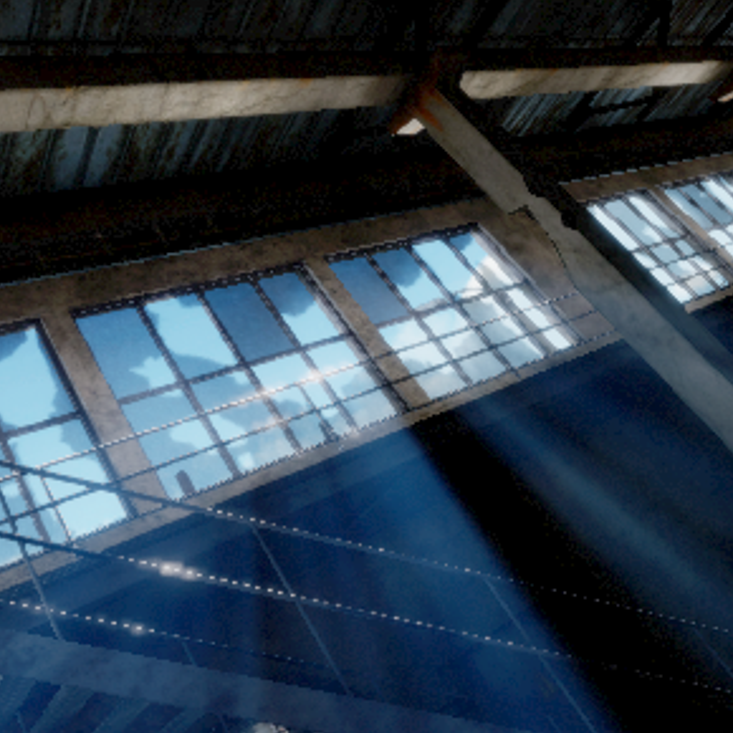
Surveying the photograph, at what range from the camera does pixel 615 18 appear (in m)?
15.7

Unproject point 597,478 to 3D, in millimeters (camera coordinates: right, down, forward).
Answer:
(2859, 1365, 11711)

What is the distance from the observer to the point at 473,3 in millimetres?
12441

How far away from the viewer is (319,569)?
28.5 ft

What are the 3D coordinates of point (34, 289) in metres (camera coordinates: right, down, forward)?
(-3.86, -0.89, 8.84)

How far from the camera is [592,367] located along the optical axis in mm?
8838

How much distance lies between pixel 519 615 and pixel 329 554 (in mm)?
1939

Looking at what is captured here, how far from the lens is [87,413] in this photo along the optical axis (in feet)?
27.4

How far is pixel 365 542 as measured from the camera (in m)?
9.18

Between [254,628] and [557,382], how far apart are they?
371cm

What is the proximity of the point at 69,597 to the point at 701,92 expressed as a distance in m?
21.1

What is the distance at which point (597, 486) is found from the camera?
1162cm

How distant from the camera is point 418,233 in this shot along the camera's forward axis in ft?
43.6

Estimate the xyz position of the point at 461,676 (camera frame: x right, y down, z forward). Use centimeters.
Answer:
(78, 284, 839)

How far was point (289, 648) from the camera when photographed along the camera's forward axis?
26.3ft

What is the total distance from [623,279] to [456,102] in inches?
110
